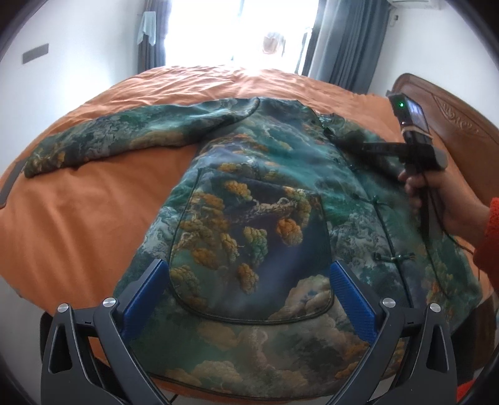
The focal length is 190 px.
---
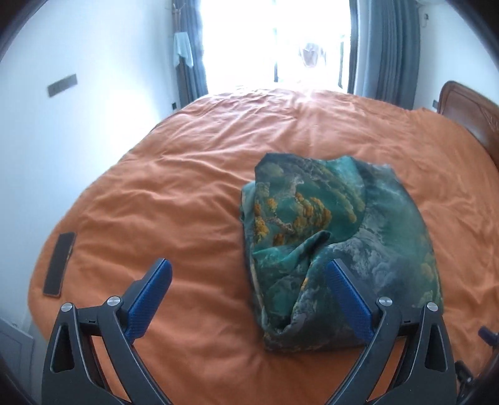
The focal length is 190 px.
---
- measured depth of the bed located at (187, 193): 14.6 inches
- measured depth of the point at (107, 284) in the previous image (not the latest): 4.4 inches
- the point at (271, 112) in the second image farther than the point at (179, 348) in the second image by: 22.7 inches
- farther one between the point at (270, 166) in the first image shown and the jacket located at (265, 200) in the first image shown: the point at (270, 166) in the first image shown
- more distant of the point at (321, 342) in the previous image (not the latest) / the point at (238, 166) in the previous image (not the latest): the point at (238, 166) in the previous image (not the latest)
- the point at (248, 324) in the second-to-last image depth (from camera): 4.4 inches
